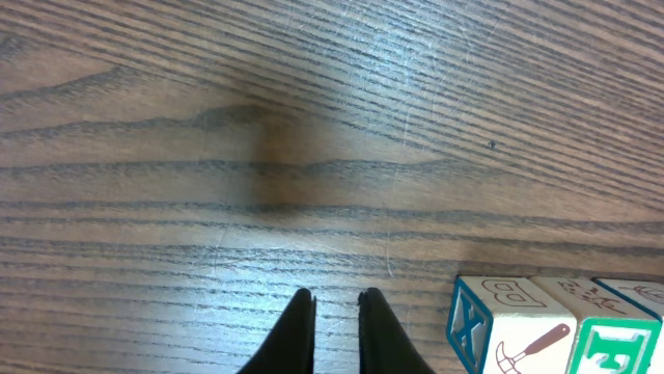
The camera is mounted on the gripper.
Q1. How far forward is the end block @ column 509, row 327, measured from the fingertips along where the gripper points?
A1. 0.9 centimetres.

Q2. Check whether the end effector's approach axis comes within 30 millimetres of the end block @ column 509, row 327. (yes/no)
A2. No.

